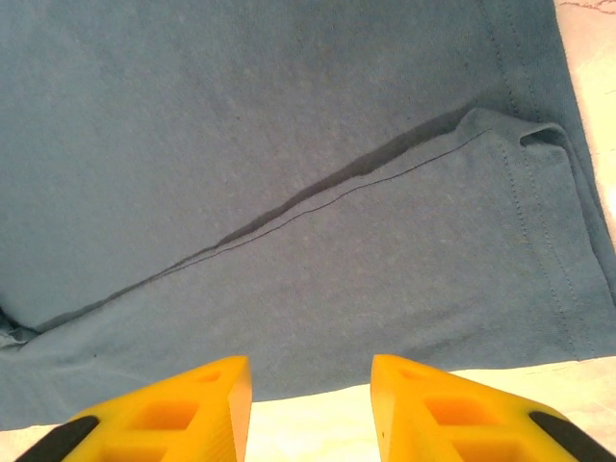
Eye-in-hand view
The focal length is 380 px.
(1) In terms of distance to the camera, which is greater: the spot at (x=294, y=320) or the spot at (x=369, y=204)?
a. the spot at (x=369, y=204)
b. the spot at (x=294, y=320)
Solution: b
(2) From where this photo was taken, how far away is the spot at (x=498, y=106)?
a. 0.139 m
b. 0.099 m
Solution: a
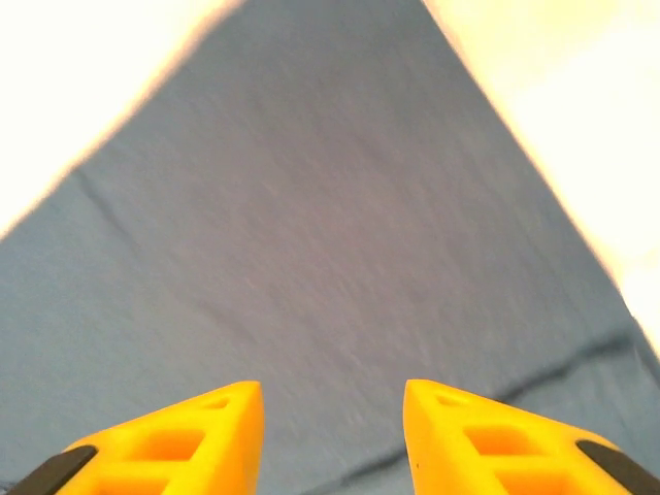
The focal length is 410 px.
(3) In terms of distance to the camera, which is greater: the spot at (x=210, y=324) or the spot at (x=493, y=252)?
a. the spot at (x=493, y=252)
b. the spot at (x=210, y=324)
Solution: b
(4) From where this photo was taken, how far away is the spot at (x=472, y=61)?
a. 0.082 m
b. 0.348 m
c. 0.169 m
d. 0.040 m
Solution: c
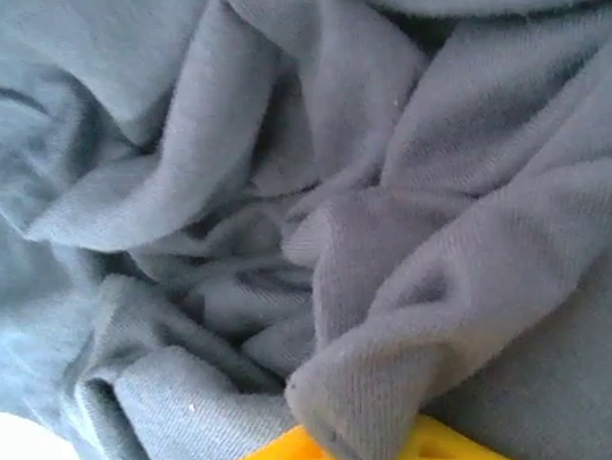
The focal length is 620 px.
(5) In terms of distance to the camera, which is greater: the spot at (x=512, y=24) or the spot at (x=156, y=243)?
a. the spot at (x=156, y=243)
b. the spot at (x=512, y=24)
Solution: a
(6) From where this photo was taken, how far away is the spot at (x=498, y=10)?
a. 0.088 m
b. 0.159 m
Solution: a
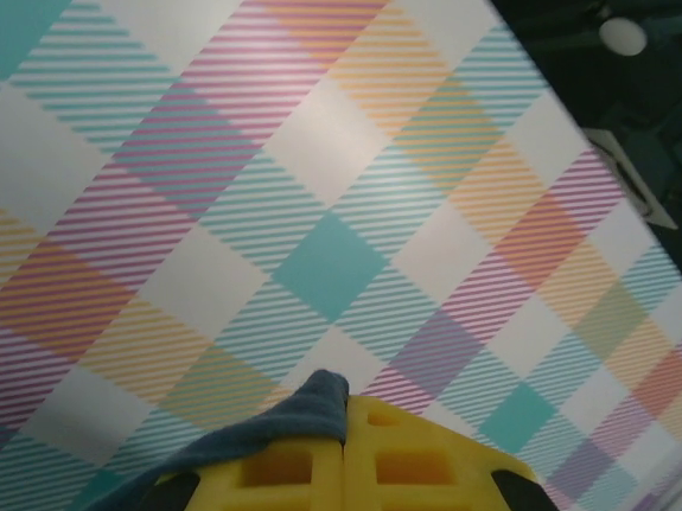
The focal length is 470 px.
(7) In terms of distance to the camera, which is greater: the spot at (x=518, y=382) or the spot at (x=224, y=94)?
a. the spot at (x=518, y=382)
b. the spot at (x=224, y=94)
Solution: a
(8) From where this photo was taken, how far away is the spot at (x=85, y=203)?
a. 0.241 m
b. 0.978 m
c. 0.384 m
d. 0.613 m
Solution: c
